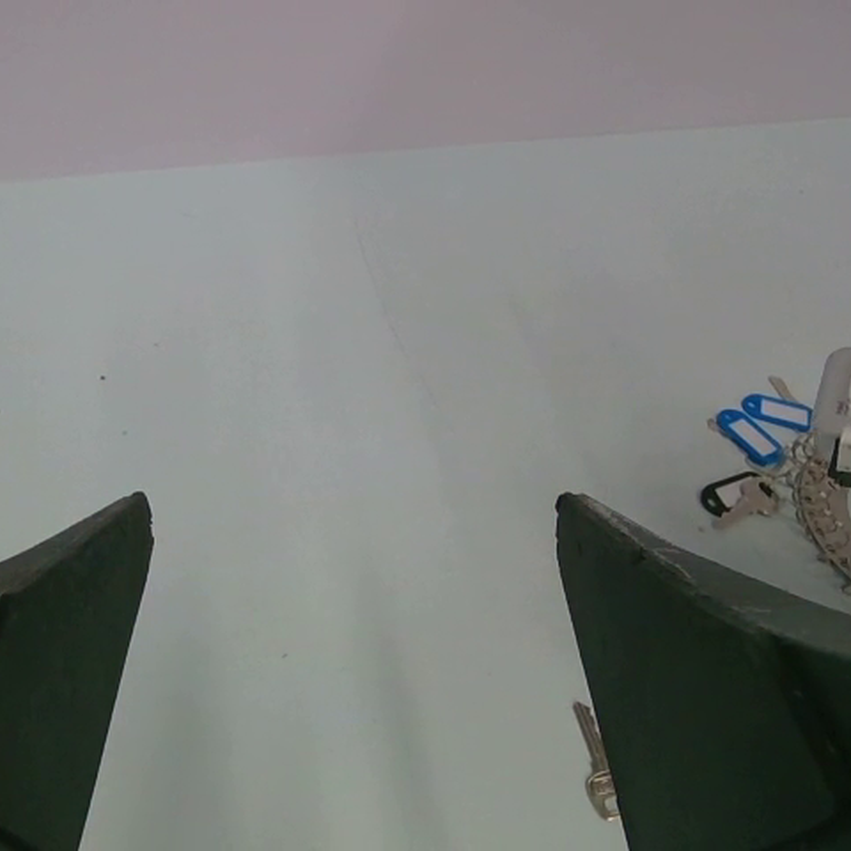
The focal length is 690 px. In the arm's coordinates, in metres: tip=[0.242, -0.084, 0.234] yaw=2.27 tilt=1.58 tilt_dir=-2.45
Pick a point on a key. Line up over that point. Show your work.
Key: pixel (756, 500)
Going straight down, the gripper lands at: (348, 782)
Gap right in the image ≈ 0.250 m
Gap up in the image ≈ 0.154 m
Image right, in the arm's axes = (cos(yaw), sin(yaw)) = (cos(2.27), sin(2.27)) = (-0.644, 0.765)
Image up, in the arm's axes = (-sin(yaw), cos(yaw)) = (-0.765, -0.644)
Move = gap right × image right + gap up × image up = 0.250 × (-0.644, 0.765) + 0.154 × (-0.765, -0.644) = (-0.279, 0.092) m
New position = tip + move = (0.242, -0.084) + (-0.279, 0.092) = (-0.037, 0.008) m
Distance to move = √((-0.279)² + 0.092²) = 0.294 m
Lined up before the move (within 0.02 m)? 0.294 ≥ 0.02, so no
